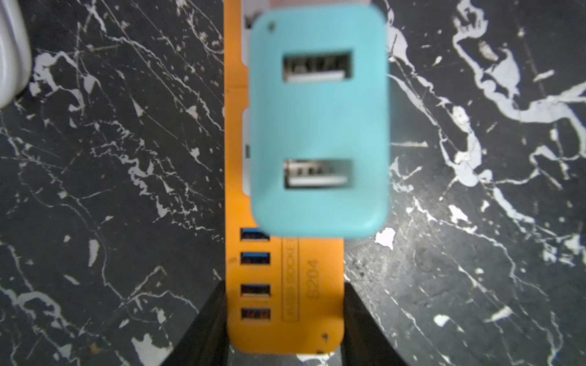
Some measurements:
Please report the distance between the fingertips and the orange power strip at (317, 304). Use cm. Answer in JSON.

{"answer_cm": 2.2}

